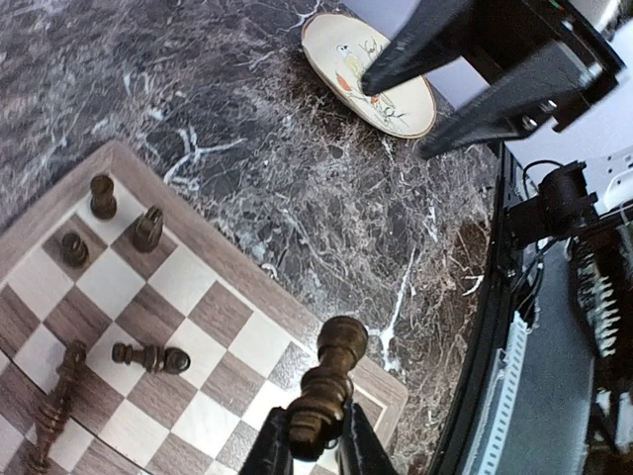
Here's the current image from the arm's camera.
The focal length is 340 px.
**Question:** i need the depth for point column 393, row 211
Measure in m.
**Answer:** Around 0.335 metres.

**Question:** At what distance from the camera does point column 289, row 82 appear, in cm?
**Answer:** Around 32.3 centimetres.

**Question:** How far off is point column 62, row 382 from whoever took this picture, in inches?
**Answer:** Around 4.9 inches.

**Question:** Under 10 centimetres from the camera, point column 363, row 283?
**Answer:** No.

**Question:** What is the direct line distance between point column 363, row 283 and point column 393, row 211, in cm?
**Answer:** Around 9.1 centimetres.

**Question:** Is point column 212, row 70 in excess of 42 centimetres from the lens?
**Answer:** No.

